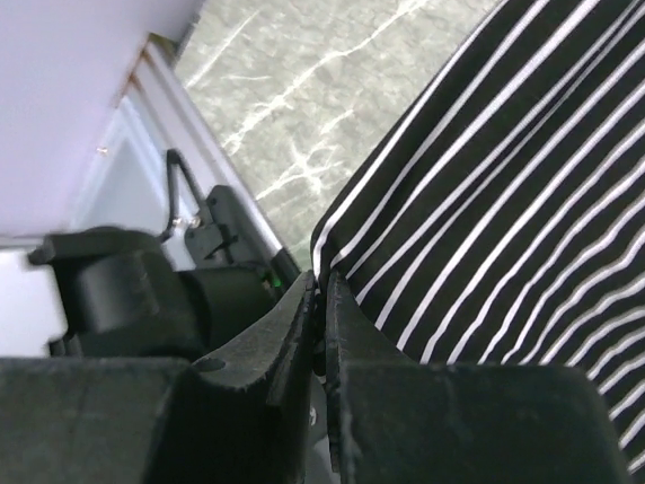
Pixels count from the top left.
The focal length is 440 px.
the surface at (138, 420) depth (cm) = 3
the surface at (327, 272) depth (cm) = 14
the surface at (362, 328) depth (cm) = 10
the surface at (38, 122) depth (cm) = 45
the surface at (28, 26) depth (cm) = 38
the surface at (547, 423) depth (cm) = 3
